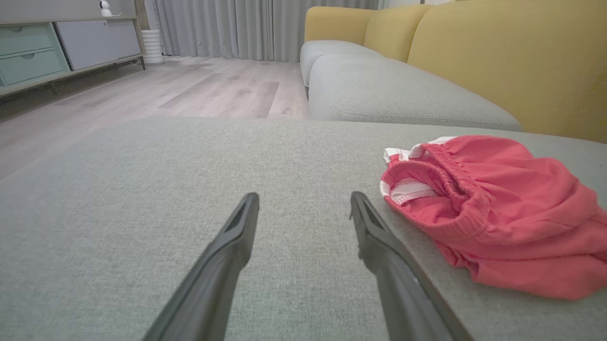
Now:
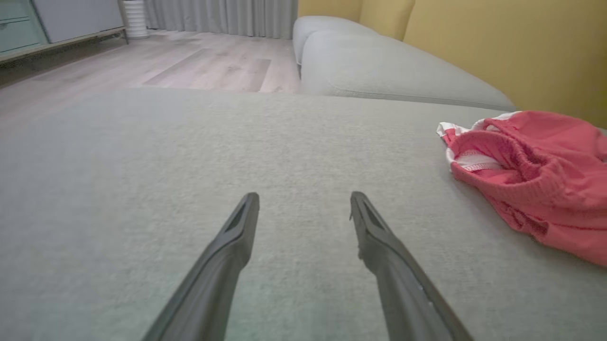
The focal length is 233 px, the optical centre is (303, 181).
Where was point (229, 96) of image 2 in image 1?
[243, 124]
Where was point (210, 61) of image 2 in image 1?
[221, 85]
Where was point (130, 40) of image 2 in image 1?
[146, 65]
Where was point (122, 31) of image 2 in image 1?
[139, 58]
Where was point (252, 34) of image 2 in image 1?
[261, 58]
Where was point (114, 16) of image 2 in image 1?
[132, 44]
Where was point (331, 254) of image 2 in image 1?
[343, 280]
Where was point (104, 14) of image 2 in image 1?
[123, 43]
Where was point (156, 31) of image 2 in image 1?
[171, 57]
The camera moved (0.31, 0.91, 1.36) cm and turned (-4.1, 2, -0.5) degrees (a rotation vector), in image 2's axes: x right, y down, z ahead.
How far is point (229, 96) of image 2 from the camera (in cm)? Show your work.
Same point in image 1: (243, 124)
Lens distortion: small
Corrected for the turn = (243, 124) rotated by (4.1, -2, 0.5) degrees = (233, 105)
Parallax in y = 105 - 96 = 9 px, too small to triangulate
Depth by eye ≈ 34.4 cm
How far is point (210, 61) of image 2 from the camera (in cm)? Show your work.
Same point in image 1: (221, 85)
Lens distortion: small
Corrected for the turn = (221, 85) rotated by (4.1, -2, 0.5) degrees = (210, 63)
Parallax in y = 63 - 61 = 2 px, too small to triangulate
Depth by eye ≈ 192.0 cm
